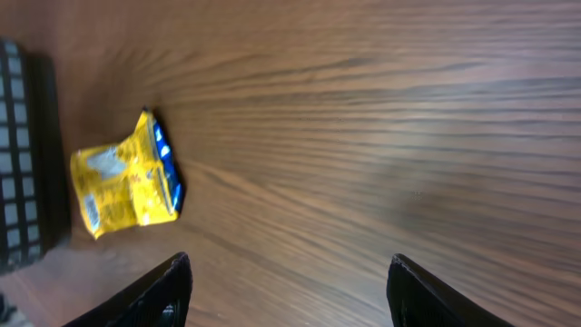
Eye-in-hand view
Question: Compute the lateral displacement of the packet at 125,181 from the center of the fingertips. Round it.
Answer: 21 centimeters left

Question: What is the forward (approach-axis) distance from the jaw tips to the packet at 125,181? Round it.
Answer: 25 centimeters

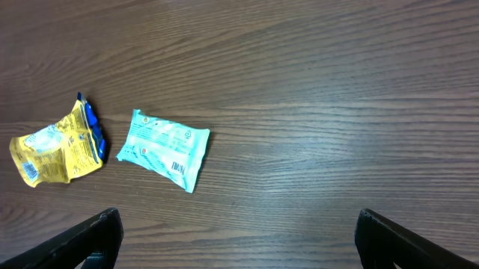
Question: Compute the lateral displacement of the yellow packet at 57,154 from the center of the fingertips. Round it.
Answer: 30 centimeters left

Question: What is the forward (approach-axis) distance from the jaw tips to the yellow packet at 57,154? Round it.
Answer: 28 centimeters

